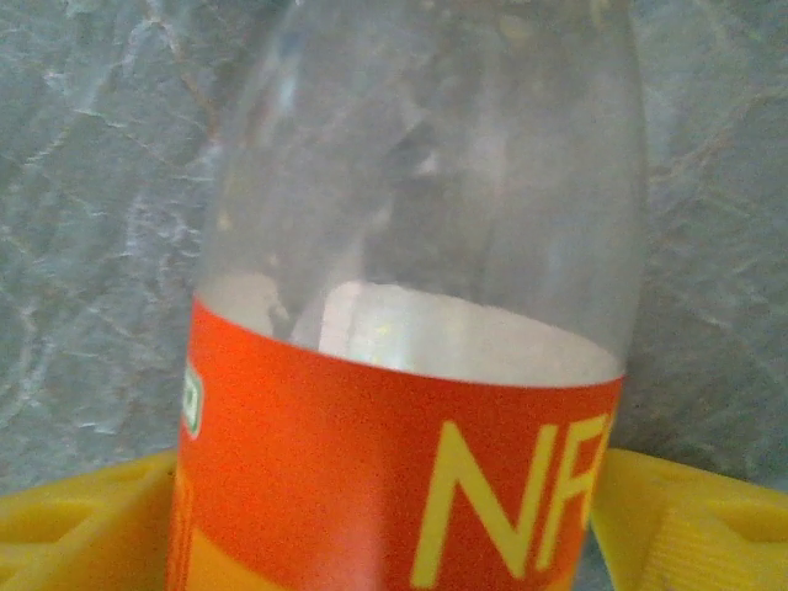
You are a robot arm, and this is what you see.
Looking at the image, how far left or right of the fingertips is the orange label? 0.007 meters left to line up with the orange label.
